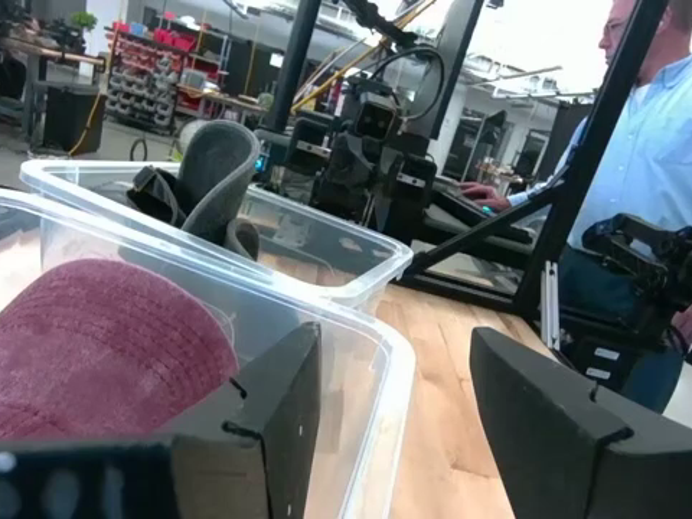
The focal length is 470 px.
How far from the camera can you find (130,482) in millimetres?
36

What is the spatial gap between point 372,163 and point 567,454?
0.520 meters

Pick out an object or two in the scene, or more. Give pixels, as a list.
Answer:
- maroon hat [68, 346]
- light blue shirt [688, 144]

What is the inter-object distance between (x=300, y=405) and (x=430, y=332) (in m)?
0.576

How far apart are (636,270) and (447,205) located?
0.390 metres

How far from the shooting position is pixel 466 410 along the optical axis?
0.477m

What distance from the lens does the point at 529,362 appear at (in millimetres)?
84

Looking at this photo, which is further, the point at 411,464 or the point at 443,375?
the point at 443,375

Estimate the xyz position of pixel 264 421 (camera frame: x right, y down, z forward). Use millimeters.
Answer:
(-11, 21, 62)

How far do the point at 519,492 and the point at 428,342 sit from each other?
53.5cm

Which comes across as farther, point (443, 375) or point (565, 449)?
point (443, 375)

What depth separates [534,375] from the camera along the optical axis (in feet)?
0.258

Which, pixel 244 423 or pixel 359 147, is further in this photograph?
pixel 359 147

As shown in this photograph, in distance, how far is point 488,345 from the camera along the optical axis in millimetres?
94

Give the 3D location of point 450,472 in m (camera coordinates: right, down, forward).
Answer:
(0.087, 0.176, 0.381)

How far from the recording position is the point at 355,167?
558mm

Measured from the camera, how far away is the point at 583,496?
6.3 cm

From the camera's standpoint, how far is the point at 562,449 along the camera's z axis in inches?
2.69
